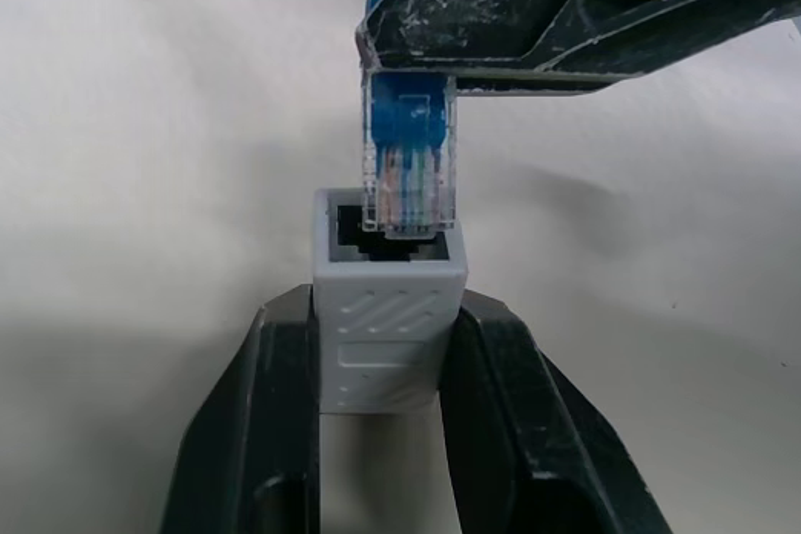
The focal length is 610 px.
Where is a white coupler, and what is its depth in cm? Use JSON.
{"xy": [385, 318], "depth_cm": 8.3}
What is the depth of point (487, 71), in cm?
6.9
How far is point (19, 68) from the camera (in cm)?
13.6
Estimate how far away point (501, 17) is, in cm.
6.6
